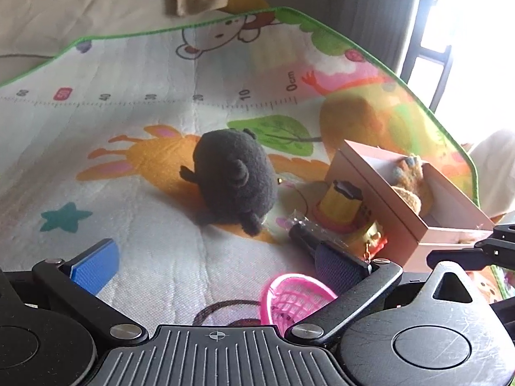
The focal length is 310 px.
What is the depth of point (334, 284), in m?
0.110
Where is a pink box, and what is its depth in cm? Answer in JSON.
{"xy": [451, 211], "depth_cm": 36.8}
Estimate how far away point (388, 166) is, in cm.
42.0
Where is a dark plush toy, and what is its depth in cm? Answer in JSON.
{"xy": [234, 177], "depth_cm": 23.7}
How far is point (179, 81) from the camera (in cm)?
68.1
